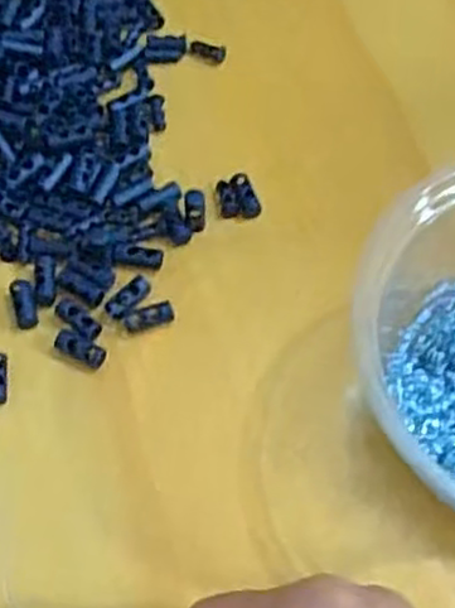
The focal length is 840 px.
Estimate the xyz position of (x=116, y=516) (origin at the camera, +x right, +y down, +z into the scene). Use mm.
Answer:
(-37, 70, 274)

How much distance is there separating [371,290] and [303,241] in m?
0.09

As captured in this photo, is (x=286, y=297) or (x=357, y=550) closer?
(x=357, y=550)

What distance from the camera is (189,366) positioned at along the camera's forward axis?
0.31 meters

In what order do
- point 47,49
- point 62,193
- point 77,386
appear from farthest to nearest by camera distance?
1. point 47,49
2. point 62,193
3. point 77,386

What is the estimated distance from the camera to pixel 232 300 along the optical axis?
321mm

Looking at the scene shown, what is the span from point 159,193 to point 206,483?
4.86 inches

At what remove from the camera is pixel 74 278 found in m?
0.32

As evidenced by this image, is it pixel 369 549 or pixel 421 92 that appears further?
pixel 421 92

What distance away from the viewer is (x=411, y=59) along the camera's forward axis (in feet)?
1.27

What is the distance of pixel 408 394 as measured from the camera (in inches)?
10.84

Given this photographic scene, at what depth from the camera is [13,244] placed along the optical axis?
0.33 metres

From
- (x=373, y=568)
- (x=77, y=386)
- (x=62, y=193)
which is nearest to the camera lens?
(x=373, y=568)

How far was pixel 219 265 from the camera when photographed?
0.33m

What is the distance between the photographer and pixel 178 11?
0.40 metres

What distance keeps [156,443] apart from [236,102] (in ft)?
0.54

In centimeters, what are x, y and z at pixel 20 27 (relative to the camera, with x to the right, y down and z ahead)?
(-9.0, -12.0, 38.1)

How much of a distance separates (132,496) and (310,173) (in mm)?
155

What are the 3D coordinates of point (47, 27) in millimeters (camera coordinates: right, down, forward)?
(-80, -122, 385)

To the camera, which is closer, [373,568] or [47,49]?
[373,568]

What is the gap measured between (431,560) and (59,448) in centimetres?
13.0

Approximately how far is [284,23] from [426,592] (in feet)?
0.87

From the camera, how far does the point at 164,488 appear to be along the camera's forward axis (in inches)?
11.02
